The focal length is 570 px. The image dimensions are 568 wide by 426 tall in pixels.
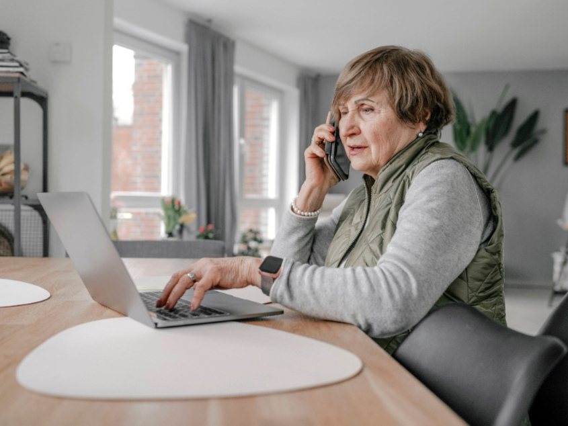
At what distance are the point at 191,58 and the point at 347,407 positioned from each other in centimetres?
488

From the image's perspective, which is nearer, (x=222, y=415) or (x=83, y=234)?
(x=222, y=415)

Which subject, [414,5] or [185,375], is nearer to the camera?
[185,375]

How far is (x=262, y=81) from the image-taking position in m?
6.57

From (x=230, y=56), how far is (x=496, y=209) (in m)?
4.84

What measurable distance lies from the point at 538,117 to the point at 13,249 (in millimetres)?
6372

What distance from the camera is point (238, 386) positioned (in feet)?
1.91

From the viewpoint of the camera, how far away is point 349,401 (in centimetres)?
56

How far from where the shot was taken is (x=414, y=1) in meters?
4.55

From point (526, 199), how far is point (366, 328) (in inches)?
270

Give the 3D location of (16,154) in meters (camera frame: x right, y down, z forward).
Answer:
(-1.18, -0.26, 2.53)

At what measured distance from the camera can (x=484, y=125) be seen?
22.0ft

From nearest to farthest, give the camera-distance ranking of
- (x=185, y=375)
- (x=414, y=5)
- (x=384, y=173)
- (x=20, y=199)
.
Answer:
(x=185, y=375) → (x=384, y=173) → (x=20, y=199) → (x=414, y=5)

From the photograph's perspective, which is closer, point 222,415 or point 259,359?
point 222,415

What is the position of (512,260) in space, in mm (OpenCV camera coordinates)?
(2910, 603, 7237)

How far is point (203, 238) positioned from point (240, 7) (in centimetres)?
199

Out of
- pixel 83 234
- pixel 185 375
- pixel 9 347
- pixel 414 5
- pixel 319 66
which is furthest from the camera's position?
pixel 319 66

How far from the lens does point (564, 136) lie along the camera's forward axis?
23.1ft

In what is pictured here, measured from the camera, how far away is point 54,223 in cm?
108

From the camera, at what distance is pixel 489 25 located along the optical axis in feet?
17.0

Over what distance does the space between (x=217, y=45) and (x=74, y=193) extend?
475cm

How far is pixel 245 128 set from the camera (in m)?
6.51

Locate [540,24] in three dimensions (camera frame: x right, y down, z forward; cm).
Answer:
(234, -172, 518)
